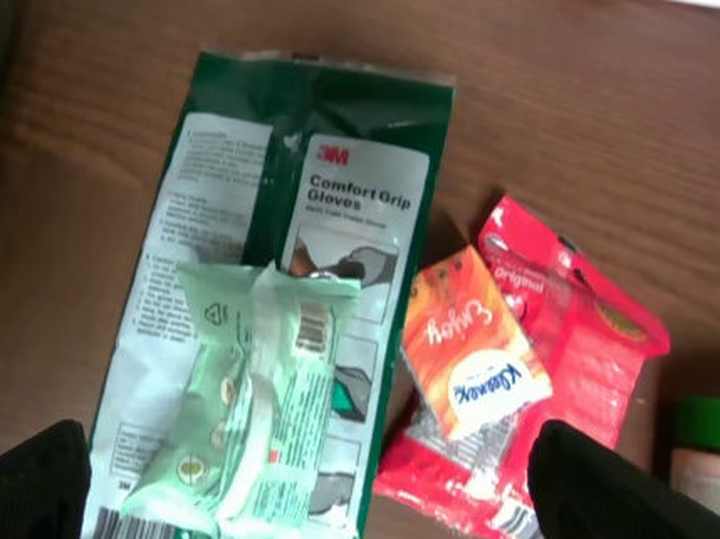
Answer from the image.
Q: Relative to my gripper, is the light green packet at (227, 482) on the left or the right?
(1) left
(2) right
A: (1)
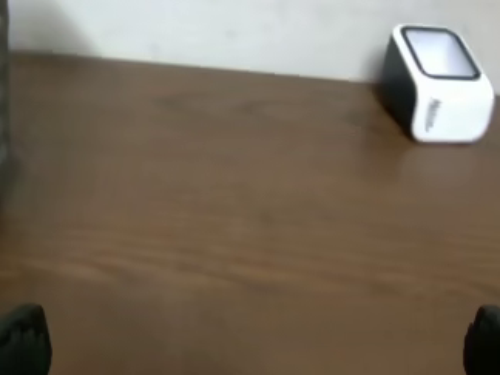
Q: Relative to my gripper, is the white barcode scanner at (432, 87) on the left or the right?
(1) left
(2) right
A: (2)
